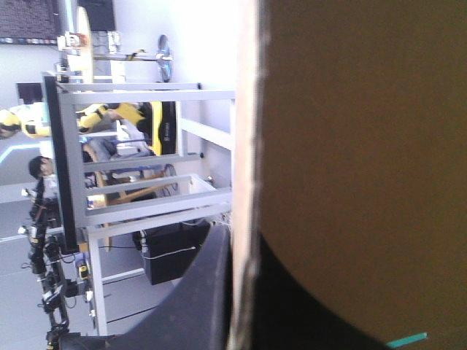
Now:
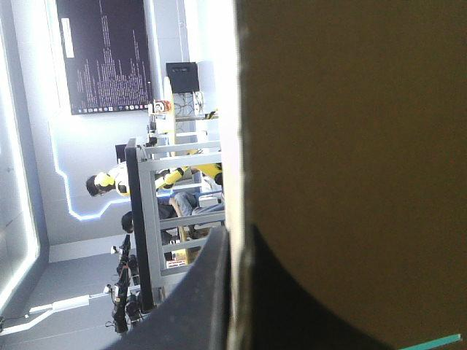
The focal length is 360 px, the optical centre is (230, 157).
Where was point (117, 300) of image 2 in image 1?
[35, 241]
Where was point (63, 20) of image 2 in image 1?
out of view
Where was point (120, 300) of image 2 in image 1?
[38, 241]
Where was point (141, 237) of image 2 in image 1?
[64, 177]
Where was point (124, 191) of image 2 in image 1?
[33, 132]
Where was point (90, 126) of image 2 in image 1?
out of view
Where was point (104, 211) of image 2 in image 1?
[6, 156]
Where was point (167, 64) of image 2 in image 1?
out of view
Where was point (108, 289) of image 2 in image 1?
[24, 230]
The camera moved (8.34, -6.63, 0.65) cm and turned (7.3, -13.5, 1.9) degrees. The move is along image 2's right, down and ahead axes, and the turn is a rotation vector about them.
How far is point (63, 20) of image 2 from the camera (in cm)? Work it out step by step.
Same point in image 1: out of view, so can't triangulate
Depth ≈ 515.1 cm
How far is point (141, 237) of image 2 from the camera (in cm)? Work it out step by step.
Same point in image 1: (64, 177)
Lens distortion: small
Without the rotation = (64, 177) rotated by (-7.3, 13.5, -1.9) degrees = (158, 224)
Disparity in x = 158 − 141 = 17 px
Pixels from centre = 158 − 230 = -72 px
Depth = (focal length × move right − pixels from centre × move ahead) ÷ disparity = (360 × 8.34 − (-72) × 0.65) ÷ 17 = (3002.4 − (-46.8)) ÷ 17 = 3049.2 ÷ 17 = 179.4 cm
